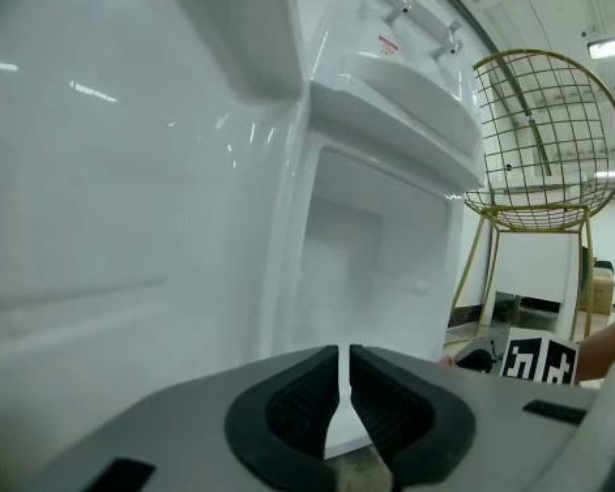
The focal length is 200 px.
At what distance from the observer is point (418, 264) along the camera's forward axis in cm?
31.4

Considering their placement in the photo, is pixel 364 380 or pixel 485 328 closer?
pixel 364 380

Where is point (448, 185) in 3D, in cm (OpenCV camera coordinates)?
(21.2, -9.5, 24.8)

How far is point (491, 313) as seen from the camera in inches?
28.81

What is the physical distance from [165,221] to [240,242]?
5.1 centimetres

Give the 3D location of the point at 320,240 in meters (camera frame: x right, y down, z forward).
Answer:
(0.024, -0.010, 0.369)

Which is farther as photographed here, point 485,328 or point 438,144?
point 485,328

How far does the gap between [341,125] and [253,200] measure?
13.3cm

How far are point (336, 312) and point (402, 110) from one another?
1.164 feet

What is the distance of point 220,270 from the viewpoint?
0.123 m

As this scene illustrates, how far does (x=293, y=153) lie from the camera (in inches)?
5.73

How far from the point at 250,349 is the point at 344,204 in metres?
0.311

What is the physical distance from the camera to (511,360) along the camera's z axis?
5.05 inches

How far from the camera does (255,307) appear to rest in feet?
0.452

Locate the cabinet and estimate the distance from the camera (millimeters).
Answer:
(358,270), 394 millimeters

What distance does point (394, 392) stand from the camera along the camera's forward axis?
6.3 cm

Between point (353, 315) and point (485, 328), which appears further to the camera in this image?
point (485, 328)

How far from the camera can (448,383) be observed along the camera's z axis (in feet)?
0.175
